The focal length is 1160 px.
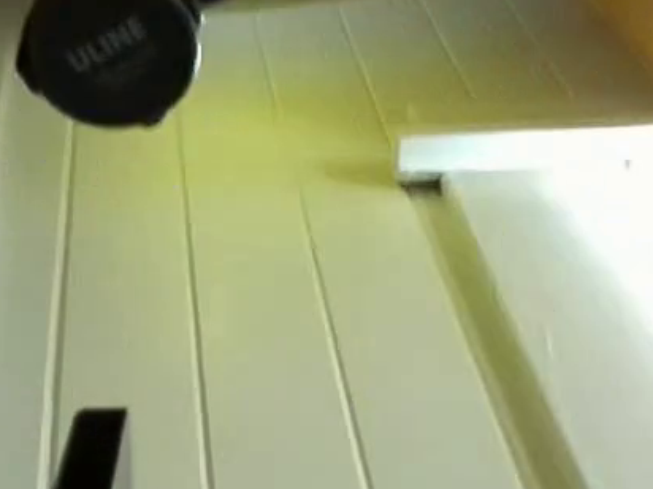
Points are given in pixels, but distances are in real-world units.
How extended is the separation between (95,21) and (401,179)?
1.496 feet

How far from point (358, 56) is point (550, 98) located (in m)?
0.172

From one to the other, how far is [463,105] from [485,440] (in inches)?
15.98

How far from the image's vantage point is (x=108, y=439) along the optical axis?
142mm

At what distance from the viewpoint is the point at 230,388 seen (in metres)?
0.649

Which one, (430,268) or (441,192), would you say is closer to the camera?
(430,268)

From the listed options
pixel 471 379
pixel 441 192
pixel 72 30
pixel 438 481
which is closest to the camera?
pixel 72 30

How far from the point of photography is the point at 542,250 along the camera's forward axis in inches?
30.56

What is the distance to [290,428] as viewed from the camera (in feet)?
2.046

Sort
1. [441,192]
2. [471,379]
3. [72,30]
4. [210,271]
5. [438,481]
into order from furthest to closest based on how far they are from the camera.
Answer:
1. [441,192]
2. [210,271]
3. [471,379]
4. [438,481]
5. [72,30]

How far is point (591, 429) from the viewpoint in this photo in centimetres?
62.1

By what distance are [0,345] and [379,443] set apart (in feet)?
0.758

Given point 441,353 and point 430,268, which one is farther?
point 430,268

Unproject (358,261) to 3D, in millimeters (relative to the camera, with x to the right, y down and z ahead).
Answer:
(20, 12, 766)

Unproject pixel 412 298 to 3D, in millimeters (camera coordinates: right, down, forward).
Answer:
(53, 34, 735)

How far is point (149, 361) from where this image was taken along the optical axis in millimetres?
667

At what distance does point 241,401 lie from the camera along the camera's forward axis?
0.642 m

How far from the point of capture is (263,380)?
0.656 meters

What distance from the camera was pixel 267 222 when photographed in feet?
2.630

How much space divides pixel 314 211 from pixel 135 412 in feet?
0.790

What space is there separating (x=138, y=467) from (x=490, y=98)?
20.12 inches

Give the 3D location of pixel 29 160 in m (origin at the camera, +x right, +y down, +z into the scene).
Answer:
(-0.223, -0.063, 0.859)

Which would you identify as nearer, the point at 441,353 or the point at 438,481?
the point at 438,481
